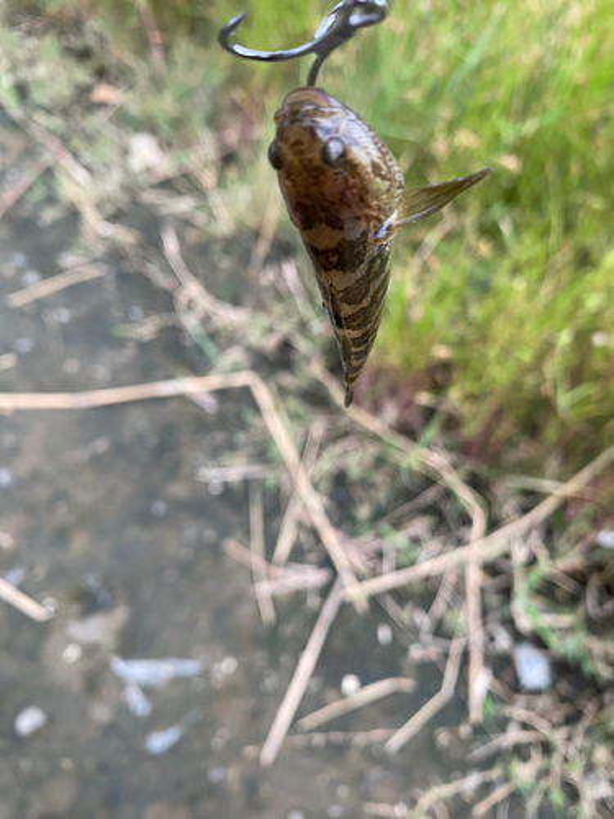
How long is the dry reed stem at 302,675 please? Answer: 12.4 centimeters end to end.
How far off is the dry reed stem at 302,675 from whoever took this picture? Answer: It's about 48.1 centimeters away.
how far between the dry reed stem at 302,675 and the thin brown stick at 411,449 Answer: Straight line: 17.0 centimeters.
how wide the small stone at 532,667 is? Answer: Around 2.1 centimeters, I'd say.
